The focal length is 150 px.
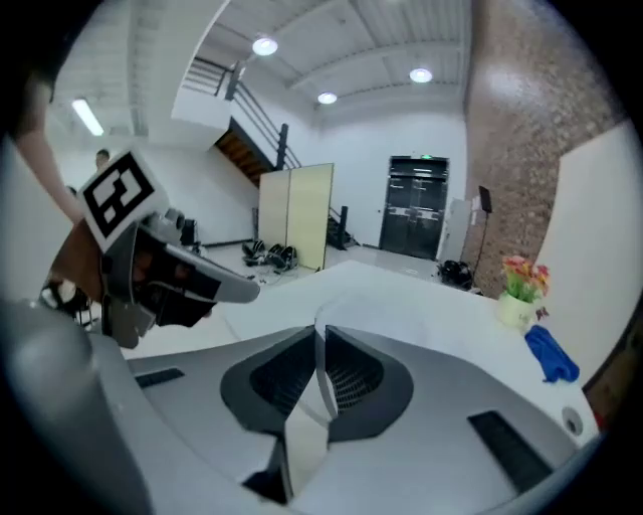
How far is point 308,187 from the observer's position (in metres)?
2.483

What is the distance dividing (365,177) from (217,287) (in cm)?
581.6

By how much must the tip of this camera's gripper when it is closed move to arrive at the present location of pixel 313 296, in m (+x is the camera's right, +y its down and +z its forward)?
(-0.014, 0.062, 0.289)

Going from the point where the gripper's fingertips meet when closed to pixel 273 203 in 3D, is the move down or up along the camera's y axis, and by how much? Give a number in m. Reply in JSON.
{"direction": "up", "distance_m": 1.081}

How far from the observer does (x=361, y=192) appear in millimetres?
5164

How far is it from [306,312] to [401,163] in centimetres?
567.3

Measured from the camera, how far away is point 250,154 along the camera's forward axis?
3032 mm

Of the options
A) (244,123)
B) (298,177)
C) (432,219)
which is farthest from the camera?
(432,219)

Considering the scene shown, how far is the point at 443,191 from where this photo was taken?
3.706 meters

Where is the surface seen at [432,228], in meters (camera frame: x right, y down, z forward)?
(3.482, -0.765, 4.105)

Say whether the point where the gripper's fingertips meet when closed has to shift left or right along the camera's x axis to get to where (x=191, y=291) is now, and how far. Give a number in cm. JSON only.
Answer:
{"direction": "left", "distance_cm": 10.6}

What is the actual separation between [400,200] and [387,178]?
2.867ft

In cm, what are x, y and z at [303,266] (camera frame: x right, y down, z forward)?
(-33.5, 24.2, 282.9)

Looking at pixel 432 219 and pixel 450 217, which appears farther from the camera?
pixel 432 219

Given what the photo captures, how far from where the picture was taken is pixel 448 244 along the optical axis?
3.181m

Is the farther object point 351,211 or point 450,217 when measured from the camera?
point 351,211

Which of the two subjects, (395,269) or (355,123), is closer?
(395,269)

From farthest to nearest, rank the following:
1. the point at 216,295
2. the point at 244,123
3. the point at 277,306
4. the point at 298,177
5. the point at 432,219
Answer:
the point at 432,219, the point at 244,123, the point at 298,177, the point at 277,306, the point at 216,295

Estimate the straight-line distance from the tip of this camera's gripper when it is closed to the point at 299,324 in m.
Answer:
0.205

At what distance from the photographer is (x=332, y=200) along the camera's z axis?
583.1cm

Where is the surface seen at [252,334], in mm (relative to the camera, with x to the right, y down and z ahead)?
(-129, 152, 248)

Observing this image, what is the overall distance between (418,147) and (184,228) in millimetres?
6831

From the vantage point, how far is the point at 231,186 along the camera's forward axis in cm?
367.6

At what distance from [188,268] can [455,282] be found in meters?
3.664

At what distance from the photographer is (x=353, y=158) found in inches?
198.71

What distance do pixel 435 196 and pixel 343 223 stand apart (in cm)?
307.3

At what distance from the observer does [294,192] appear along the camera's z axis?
265.7 cm
